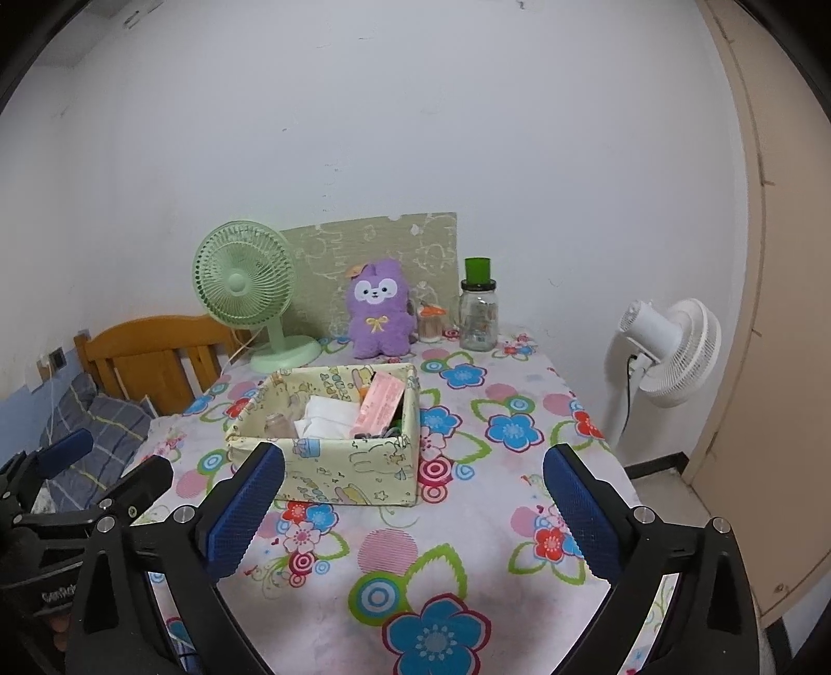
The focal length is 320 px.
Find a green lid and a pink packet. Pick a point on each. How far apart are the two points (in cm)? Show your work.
Green lid: at (477, 268), depth ≈ 59.2 cm
Pink packet: at (379, 406), depth ≈ 37.1 cm
Offset in the image plane ≈ 28.1 cm
Depth offset = 59.2 − 37.1 = 22.1 cm
Straight-line distance = √(offset in the image plane² + depth offset²) = √(28.1² + 22.1²) = 35.7 cm
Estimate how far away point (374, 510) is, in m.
0.315
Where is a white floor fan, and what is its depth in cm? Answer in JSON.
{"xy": [679, 343], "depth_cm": 56.3}
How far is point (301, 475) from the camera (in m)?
0.298
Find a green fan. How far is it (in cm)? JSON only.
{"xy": [243, 270], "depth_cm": 50.6}
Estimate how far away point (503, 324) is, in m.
0.781
